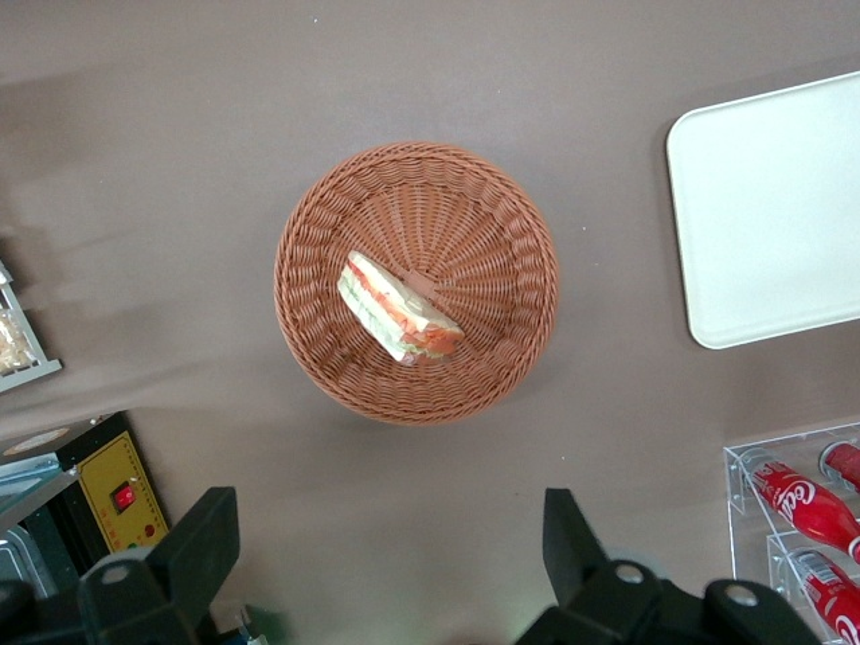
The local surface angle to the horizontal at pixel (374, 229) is 1°.
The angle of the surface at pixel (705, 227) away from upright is 90°.
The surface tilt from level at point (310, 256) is 52°.
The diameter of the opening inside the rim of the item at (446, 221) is 27.4 cm.
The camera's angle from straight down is 11°.
